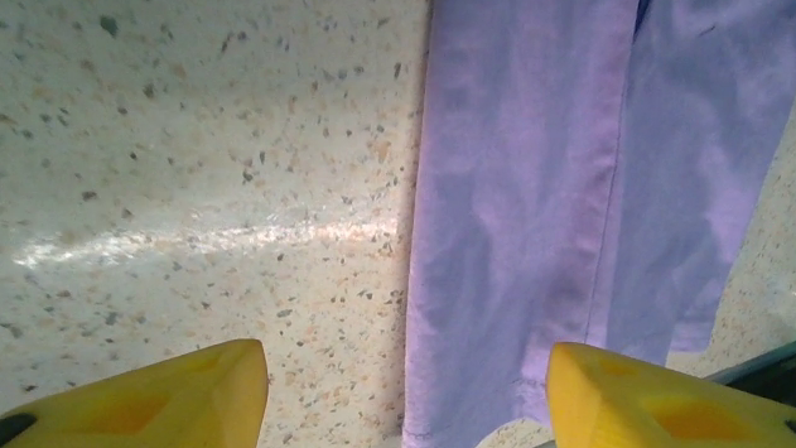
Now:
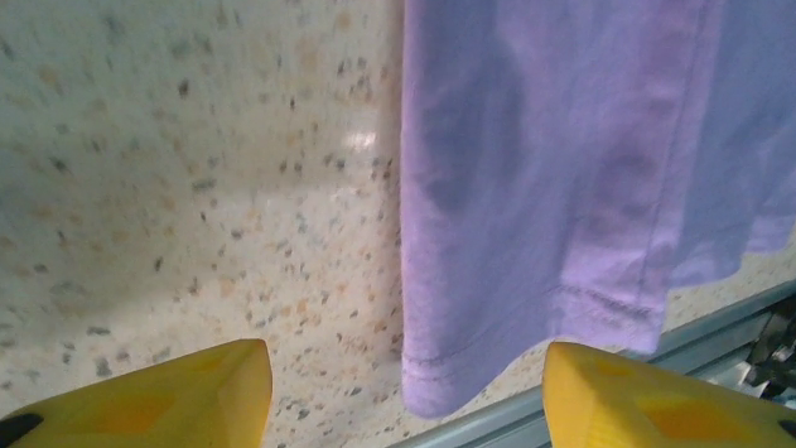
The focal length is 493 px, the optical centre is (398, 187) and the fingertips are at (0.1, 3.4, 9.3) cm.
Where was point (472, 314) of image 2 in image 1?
[454, 400]
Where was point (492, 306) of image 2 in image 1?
[470, 394]
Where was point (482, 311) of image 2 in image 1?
[462, 397]
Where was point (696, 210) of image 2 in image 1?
[625, 322]
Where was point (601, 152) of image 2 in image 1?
[547, 282]
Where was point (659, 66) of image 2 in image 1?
[583, 228]
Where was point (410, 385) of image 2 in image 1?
out of view
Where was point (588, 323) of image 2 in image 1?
[542, 408]
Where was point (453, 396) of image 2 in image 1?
out of view
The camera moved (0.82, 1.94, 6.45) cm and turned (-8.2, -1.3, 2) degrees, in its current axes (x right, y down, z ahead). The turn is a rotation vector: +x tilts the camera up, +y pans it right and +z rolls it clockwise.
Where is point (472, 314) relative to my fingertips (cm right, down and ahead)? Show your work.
Match in image 1: (454, 400)
Lens distortion: small
With the camera's turn undone = (454, 400) rotated by (8.2, 1.3, -2) degrees = (468, 319)
Disparity in y = 319 - 314 = 5 px, too small to triangulate
Depth ~ 14.5 cm
Right of the camera = (x - centre x) * depth / focal length = (472 - 398) * 14.5 / 493 = 2.2 cm
Down from the camera = (y - centre y) * depth / focal length = (314 - 187) * 14.5 / 493 = 3.7 cm
From the fingertips = (right, down, depth) - fingertips = (2.2, 3.7, 14.5) - (0.1, 3.4, 9.3) = (2.1, 0.3, 5.2) cm
Between the fingers? no
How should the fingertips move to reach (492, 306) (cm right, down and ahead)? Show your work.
Match in image 1: (470, 394)
Lens distortion: small
With the camera's turn undone = (470, 394) rotated by (8.2, 1.3, -2) degrees = (483, 313)
Disparity in x = 483 - 492 = -9 px, too small to triangulate
Depth ~ 14.9 cm
Right of the camera = (x - centre x) * depth / focal length = (492 - 398) * 14.9 / 493 = 2.8 cm
Down from the camera = (y - centre y) * depth / focal length = (306 - 187) * 14.9 / 493 = 3.6 cm
From the fingertips = (right, down, depth) - fingertips = (2.8, 3.6, 14.9) - (0.1, 3.4, 9.3) = (2.7, 0.2, 5.6) cm
Between the fingers? no
